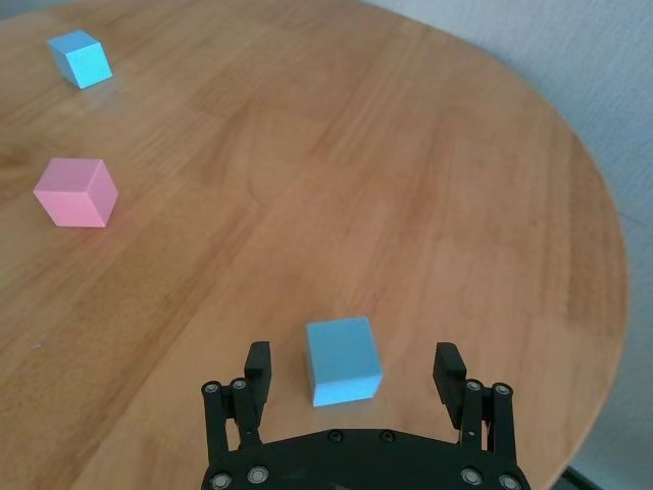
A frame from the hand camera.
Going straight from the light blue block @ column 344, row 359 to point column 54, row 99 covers 0.326 m.
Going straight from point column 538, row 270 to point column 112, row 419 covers 0.254 m.
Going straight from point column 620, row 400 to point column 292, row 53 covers 0.718 m.
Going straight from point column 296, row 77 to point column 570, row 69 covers 0.280 m.
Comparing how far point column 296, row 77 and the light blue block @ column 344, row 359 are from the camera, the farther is point column 296, row 77.
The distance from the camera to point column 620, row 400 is 0.645 m.
